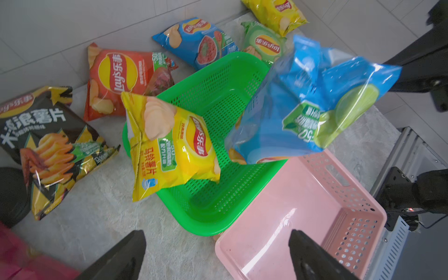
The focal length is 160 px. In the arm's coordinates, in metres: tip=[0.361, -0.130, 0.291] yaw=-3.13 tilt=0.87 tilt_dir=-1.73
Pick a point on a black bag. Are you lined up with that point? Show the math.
Black bag: at (48, 145)
Spot straight below the gripper: (196, 220)
Gap right in the picture ≈ -0.253 m
Gap up in the picture ≈ 0.110 m
Picture right, in the arm's axes = (cos(yaw), sin(yaw)) = (cos(-3.13), sin(-3.13)) = (-1.000, -0.012)
Picture up, in the arm's axes = (-sin(yaw), cos(yaw)) = (0.012, -1.000)
Move = gap right × picture right + gap up × picture up = -0.253 × (-1.000, -0.012) + 0.110 × (0.012, -1.000) = (0.254, -0.107) m
Goal = tip + move = (0.361, -0.130) + (0.254, -0.107) = (0.615, -0.237) m
Distance to move = √(0.254² + (-0.107)²) = 0.276 m
Lined up (within 0.02 m)? 0.276 ≥ 0.02, so no
